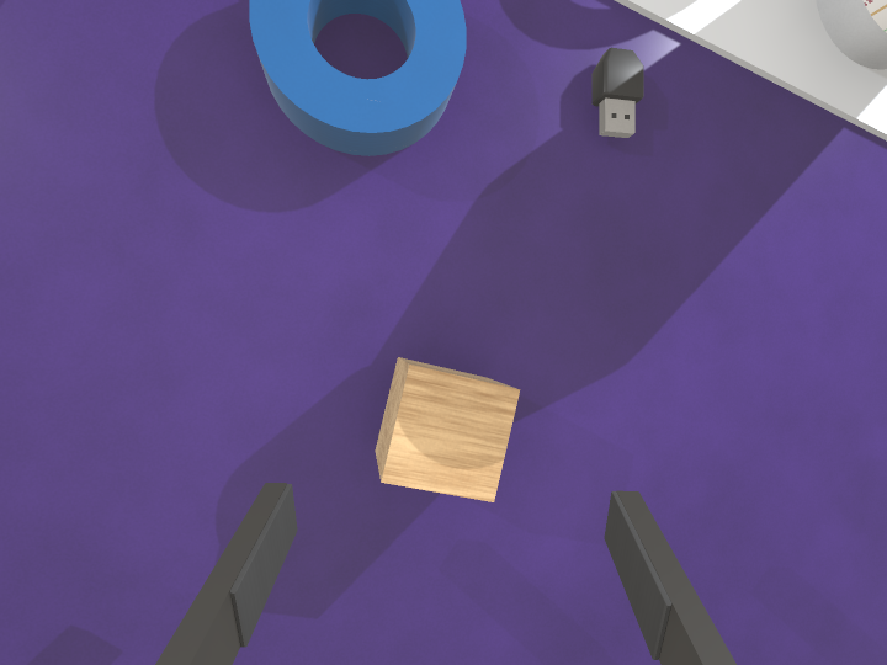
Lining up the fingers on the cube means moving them 0.2 centimetres to the left and 1.4 centimetres up.
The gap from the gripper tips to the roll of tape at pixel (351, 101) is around 12.0 centimetres.
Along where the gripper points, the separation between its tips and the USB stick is 8.8 centimetres.
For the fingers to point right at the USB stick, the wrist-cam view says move up.
